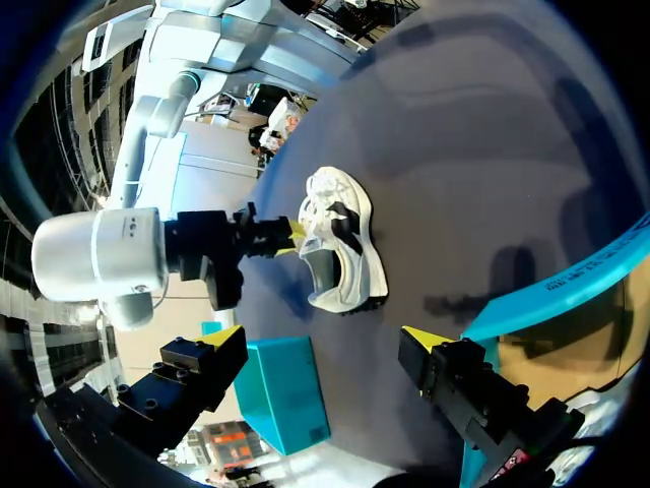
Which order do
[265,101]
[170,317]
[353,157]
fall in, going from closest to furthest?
[353,157] → [170,317] → [265,101]

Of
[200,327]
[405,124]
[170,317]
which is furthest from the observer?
[200,327]

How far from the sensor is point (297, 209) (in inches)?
23.02

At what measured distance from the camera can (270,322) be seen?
2.242 ft

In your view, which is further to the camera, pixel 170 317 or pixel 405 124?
pixel 170 317

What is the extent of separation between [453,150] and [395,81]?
22.0 cm

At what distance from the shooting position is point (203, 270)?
21.4cm

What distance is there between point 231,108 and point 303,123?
272.1cm

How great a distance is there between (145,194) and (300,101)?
6.560ft

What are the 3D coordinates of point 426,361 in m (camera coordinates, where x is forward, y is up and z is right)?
(0.073, -0.047, 0.043)

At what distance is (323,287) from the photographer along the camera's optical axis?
1.144ft

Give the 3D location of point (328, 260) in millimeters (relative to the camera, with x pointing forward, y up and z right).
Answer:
(367, -20, 10)

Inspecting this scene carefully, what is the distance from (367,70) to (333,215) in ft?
1.312

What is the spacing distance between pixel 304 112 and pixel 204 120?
165.7 centimetres

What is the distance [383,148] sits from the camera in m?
0.361

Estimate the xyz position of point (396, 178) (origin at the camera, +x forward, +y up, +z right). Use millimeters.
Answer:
(338, 120, 126)

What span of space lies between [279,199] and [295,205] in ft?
0.350

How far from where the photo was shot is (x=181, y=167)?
6.917 ft

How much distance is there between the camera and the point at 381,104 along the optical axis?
362 millimetres

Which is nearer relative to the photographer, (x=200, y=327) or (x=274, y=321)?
(x=274, y=321)

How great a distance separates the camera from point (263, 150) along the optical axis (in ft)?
8.670

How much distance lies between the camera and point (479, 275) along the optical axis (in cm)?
22.3

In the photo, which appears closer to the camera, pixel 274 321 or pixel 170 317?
pixel 274 321
